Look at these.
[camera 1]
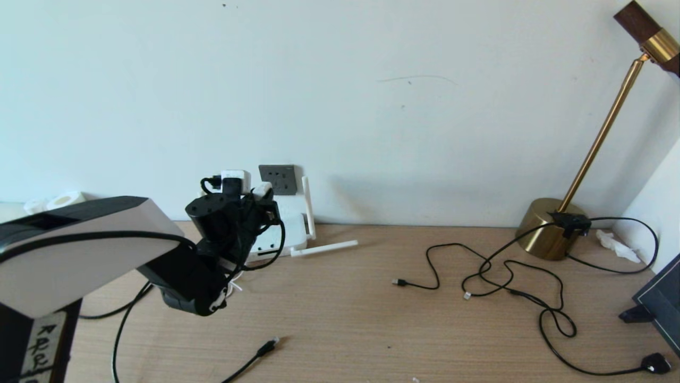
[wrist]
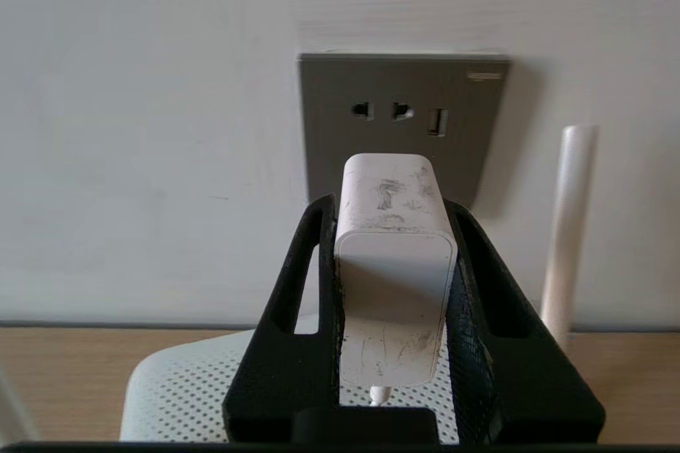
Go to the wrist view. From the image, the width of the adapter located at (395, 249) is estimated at 0.027 m.
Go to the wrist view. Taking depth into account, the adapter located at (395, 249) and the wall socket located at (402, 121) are 0.107 m apart.
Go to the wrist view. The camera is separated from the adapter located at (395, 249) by 0.096 m.
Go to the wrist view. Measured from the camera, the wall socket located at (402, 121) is 0.188 m away.
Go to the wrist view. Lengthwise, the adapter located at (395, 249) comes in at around 0.067 m.
